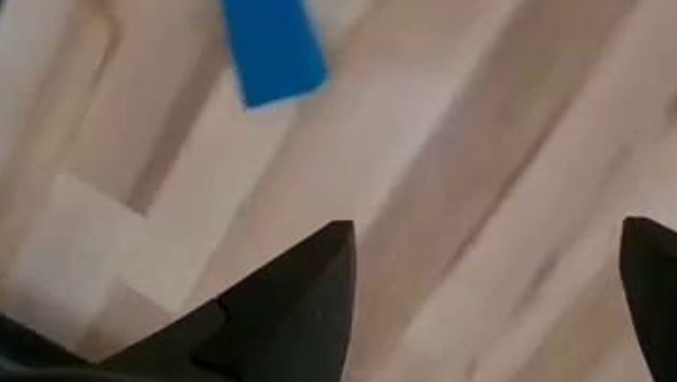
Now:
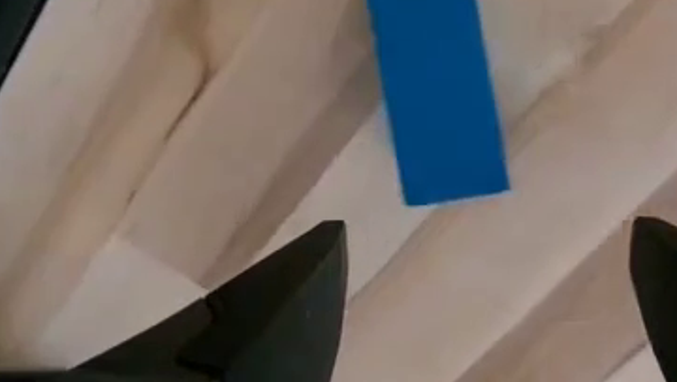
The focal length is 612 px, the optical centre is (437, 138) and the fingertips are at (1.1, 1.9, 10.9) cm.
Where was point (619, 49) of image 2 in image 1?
out of view
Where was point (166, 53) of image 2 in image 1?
[88, 24]
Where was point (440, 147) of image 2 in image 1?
[271, 66]
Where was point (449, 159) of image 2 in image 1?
[277, 73]
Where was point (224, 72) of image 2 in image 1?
[128, 34]
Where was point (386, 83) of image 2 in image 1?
[229, 25]
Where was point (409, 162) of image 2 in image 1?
[248, 79]
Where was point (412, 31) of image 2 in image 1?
out of view
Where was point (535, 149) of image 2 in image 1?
[351, 70]
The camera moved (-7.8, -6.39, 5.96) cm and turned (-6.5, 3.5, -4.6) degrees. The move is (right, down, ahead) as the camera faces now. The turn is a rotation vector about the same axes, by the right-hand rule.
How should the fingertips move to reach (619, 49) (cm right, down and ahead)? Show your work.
Match in image 1: out of view, so can't triangulate
Depth ~ 18.2 cm
Right of the camera = (x - centre x) * depth / focal length = (619 - 437) * 18.2 / 612 = 5.4 cm
Down from the camera = (y - centre y) * depth / focal length = (49 - 138) * 18.2 / 612 = -2.6 cm
Offset = (right, down, depth) - fingertips = (5.4, -2.6, 18.2) - (1.1, 1.9, 10.9) = (4.3, -4.5, 7.3) cm
Is that point where the fingertips would close? no
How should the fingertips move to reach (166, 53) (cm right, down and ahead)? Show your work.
Match in image 1: (88, 24)
Lens distortion: small
With the camera's turn undone = (88, 24) rotated by (6.5, -3.5, 4.6) degrees = (38, -87)
Parallax in y = -87 - 53 = -140 px
Pixels from centre = -87 - 138 = -225 px
Depth = (focal length * move down - pixels from centre * move ahead) / parallax = (612 * (-6.39) - (-225) * 5.96) / (-140) = (-3910.68 - (-1341)) / (-140) = -2569.68 / (-140) = 18.4 cm
Right of the camera = (x - centre x) * depth / focal length = (166 - 437) * 18.4 / 612 = -8.1 cm
Down from the camera = (y - centre y) * depth / focal length = (53 - 138) * 18.4 / 612 = -2.6 cm
Offset = (right, down, depth) - fingertips = (-8.1, -2.6, 18.4) - (1.1, 1.9, 10.9) = (-9.2, -4.5, 7.5) cm
Is that point where the fingertips would close? no
